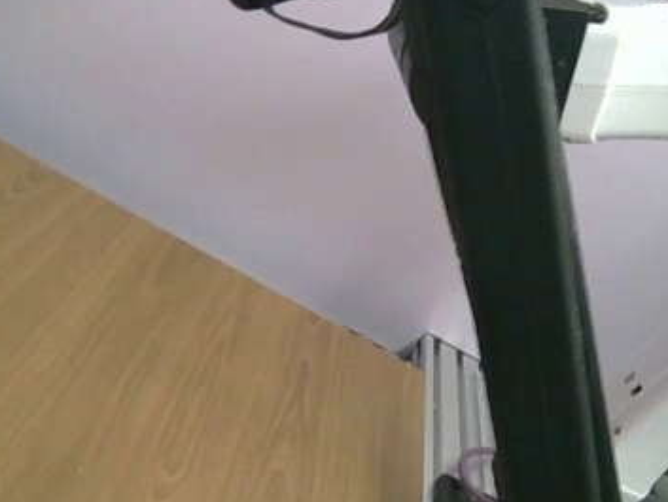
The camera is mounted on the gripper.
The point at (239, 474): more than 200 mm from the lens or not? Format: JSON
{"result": true}

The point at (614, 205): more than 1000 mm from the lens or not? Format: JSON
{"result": false}

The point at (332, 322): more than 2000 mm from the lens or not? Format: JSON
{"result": false}

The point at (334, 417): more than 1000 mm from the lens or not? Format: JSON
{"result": false}

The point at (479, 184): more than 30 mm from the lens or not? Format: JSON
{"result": true}

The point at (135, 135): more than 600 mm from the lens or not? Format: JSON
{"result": true}

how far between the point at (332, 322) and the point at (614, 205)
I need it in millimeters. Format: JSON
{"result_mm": 298}

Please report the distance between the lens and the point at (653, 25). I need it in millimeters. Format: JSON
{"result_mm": 284}

